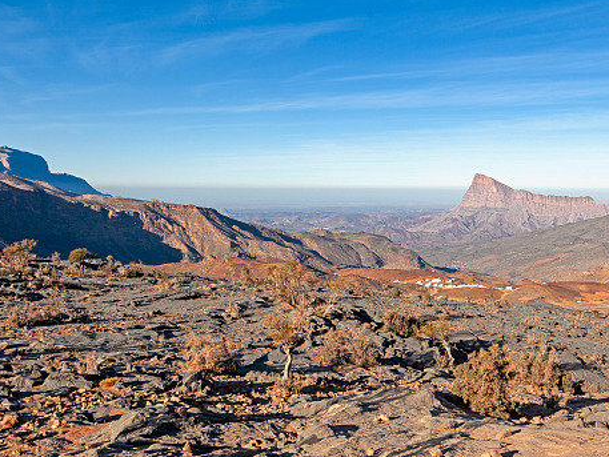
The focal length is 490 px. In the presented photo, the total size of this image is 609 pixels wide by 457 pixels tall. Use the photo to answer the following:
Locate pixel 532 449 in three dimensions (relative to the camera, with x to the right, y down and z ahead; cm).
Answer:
(403, 396, 784)

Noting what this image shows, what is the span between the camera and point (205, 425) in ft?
36.8

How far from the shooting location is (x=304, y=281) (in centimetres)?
3762

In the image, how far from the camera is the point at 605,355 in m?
22.2

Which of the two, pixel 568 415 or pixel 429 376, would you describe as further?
pixel 429 376

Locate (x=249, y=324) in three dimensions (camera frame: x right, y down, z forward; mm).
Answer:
(-2654, 5026, 25357)

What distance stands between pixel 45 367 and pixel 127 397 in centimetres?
412

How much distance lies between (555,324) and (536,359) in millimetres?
18396

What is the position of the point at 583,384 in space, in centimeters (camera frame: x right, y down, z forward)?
(1010, 571, 1593)

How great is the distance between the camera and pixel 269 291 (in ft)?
127

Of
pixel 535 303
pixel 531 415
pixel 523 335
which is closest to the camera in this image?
pixel 531 415

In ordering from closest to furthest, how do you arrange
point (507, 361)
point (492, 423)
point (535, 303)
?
point (492, 423) < point (507, 361) < point (535, 303)

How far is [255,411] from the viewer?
42.3 feet

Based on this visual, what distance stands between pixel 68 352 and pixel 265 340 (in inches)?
284

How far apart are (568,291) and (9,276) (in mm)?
69475

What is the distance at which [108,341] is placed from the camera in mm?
20649

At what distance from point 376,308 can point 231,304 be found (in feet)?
31.5

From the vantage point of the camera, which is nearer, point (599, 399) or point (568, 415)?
point (568, 415)

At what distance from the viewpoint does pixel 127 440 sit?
32.9 feet

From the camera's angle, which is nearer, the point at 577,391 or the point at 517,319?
the point at 577,391

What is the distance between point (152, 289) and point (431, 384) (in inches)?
993

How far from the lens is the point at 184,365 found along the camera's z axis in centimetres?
1713

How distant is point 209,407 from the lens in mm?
12945
